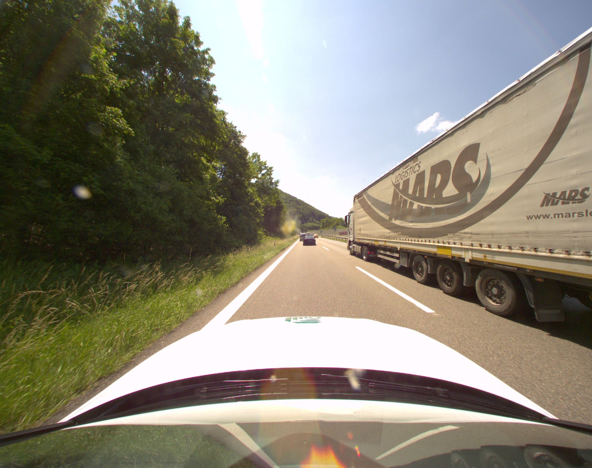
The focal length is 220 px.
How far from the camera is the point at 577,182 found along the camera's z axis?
2804 mm

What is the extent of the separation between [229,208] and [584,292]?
21198mm

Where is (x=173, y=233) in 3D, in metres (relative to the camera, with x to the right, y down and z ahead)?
(-5.78, 0.04, 10.14)

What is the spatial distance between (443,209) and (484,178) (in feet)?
4.34

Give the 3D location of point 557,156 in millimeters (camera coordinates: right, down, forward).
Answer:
(3491, -1022, 3001)

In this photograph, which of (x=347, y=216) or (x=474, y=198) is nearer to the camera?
(x=474, y=198)

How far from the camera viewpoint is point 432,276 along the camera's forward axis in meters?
6.11

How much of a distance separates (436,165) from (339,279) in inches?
169

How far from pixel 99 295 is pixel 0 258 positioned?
2.78 meters

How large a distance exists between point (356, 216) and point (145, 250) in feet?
36.2

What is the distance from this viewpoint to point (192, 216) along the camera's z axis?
9.34 metres

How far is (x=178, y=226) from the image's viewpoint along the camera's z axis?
8.93 m

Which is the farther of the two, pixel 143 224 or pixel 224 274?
pixel 143 224

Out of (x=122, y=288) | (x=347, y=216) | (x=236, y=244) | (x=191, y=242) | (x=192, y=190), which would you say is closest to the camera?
(x=122, y=288)

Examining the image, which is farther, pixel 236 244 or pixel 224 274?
pixel 236 244

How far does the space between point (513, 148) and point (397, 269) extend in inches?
252

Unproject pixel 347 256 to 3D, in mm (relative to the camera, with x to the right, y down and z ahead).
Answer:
(3251, 1619, 15076)

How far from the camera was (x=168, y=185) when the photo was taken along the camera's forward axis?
886cm

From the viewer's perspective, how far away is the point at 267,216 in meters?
77.9

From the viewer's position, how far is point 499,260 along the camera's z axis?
403cm

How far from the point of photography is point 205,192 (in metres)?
12.6

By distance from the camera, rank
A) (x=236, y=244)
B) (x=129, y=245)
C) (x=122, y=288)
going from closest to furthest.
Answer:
1. (x=122, y=288)
2. (x=129, y=245)
3. (x=236, y=244)

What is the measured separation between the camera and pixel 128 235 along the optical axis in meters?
6.89
